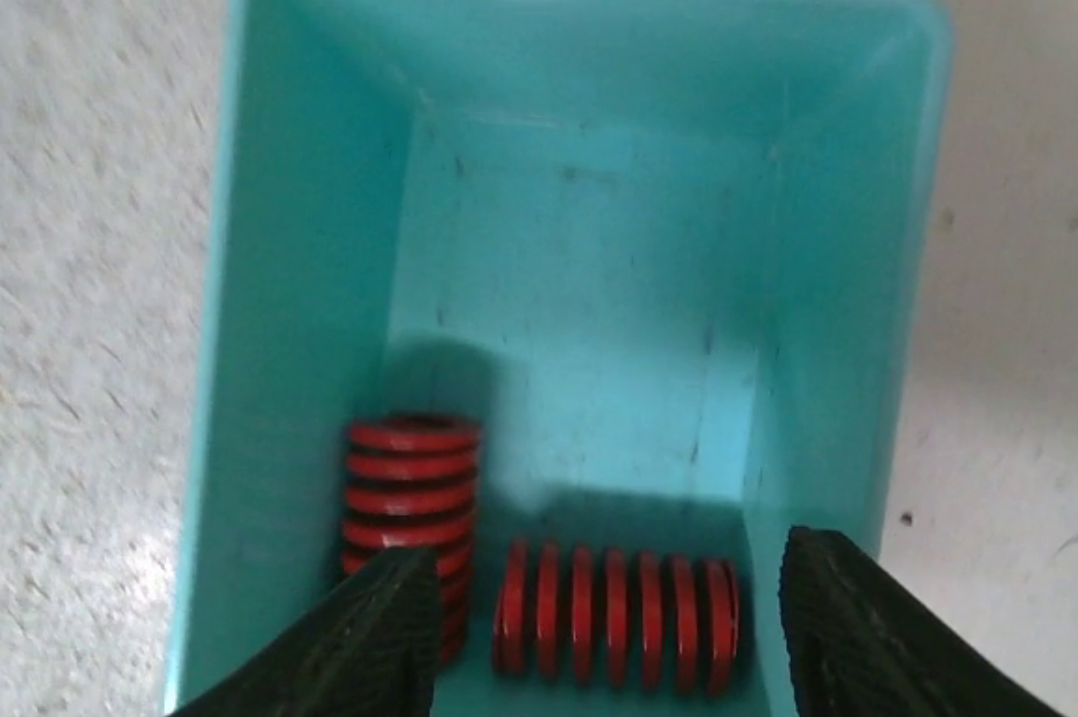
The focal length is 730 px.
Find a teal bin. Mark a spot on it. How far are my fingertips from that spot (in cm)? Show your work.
Where the fingertips would meet: at (599, 572), depth ≈ 9.6 cm
Teal bin: at (581, 249), depth ≈ 17.5 cm
Ahead = object depth - fingertip depth = 17.5 - 9.6 = 7.9 cm
Right of the fingertips ≈ -0.3 cm
Down from the fingertips ≈ -5.0 cm
Straight-line distance = sqrt(ahead^2 + right^2 + down^2) = sqrt(7.9^2 + (-0.3)^2 + (-5.0)^2) = 9.4 cm
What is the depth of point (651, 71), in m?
0.139
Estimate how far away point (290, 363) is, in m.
0.132
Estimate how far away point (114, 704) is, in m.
0.181
